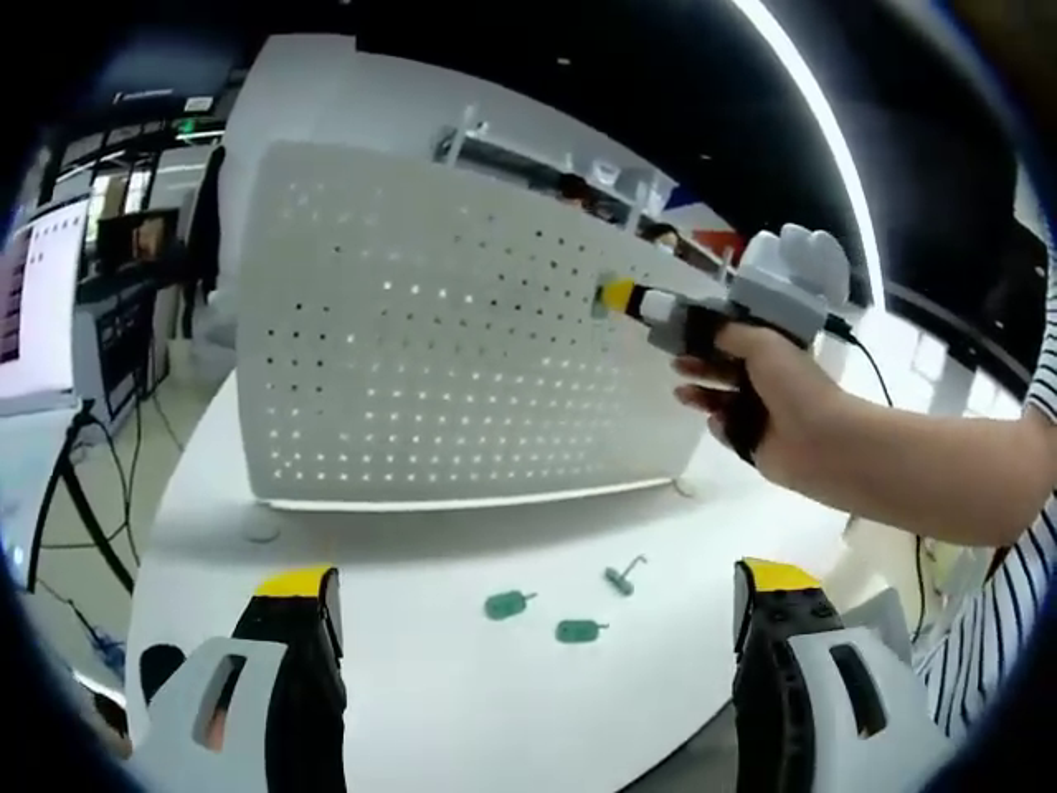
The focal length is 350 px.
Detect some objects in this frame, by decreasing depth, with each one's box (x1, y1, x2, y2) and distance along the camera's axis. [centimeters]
white shelf: [434, 107, 725, 273]; 189.5 cm
green hook: [604, 555, 647, 596]; 37.5 cm
green hook: [484, 590, 537, 621]; 30.2 cm
white pegboard: [238, 144, 718, 504]; 30.2 cm
green hook: [555, 620, 609, 644]; 29.0 cm

